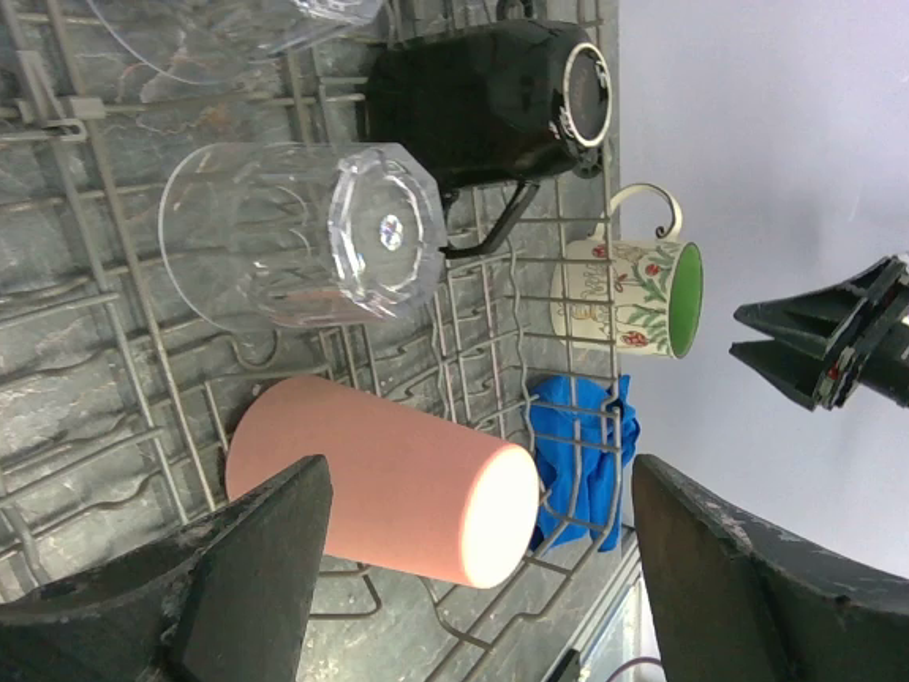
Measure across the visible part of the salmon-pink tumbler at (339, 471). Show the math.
True span ≈ 14.5 cm
Edges: (234, 436), (531, 535)
Span in the image = sqrt((531 - 234)^2 + (535 - 436)^2) = 313 px
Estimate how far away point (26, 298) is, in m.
0.210
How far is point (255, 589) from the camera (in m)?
0.098
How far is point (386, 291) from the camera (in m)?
0.239
